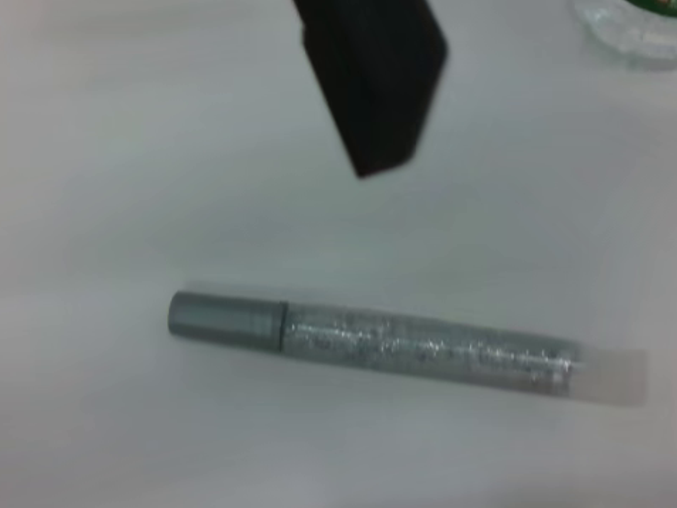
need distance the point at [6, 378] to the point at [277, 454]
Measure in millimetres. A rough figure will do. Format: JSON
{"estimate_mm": 80}
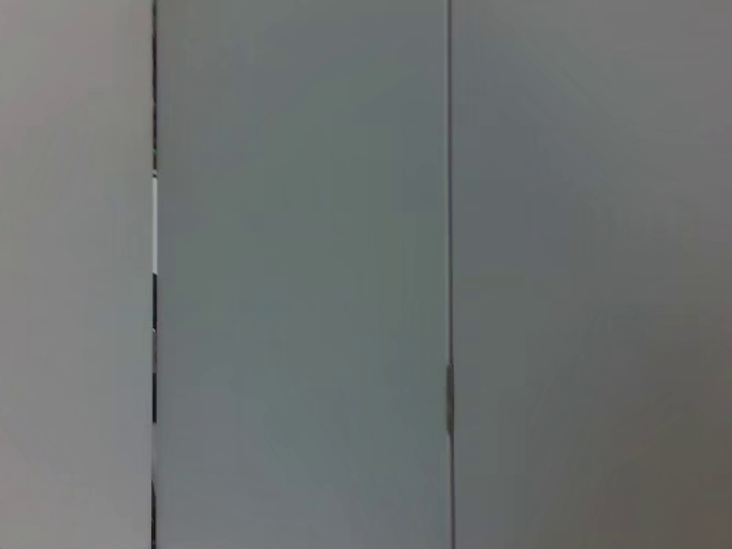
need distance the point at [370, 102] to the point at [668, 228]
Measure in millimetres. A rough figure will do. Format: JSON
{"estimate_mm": 257}
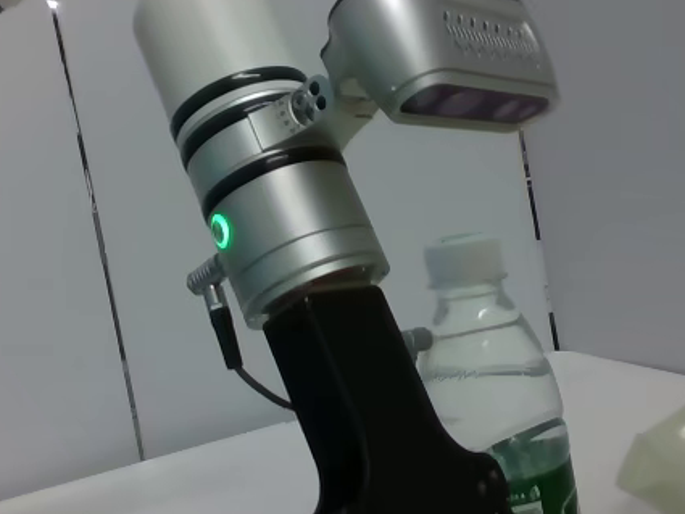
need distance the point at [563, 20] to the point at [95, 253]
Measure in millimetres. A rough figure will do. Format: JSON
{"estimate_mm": 445}
